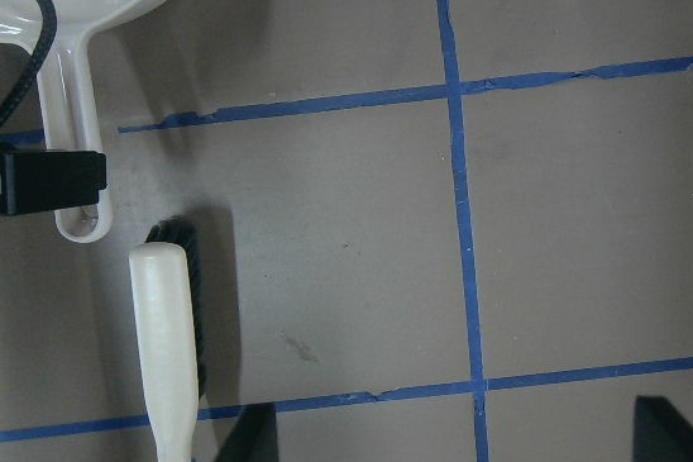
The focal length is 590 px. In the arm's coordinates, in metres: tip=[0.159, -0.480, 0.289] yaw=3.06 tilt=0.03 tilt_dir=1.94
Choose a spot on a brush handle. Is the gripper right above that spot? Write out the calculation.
Brush handle: pixel (158, 265)
Spot straight below the gripper: (419, 224)
Gap right in the picture ~ -0.178 m
Gap up in the picture ~ -0.015 m
Picture right, in the arm's axes = (cos(yaw), sin(yaw)) = (cos(3.06), sin(3.06)) = (-0.997, 0.082)
Picture up, in the arm's axes = (-sin(yaw), cos(yaw)) = (-0.082, -0.997)
Move = gap right * picture right + gap up * picture up = -0.178 * (-0.997, 0.082) + (-0.015) * (-0.082, -0.997) = (0.179, 0.000) m
New position = tip + move = (0.159, -0.480) + (0.179, 0.000) = (0.338, -0.480) m
Distance to move = sqrt(0.179**2 + 0.000**2) = 0.179 m
Lined up (within 0.02 m)? 0.179 >= 0.02, so no
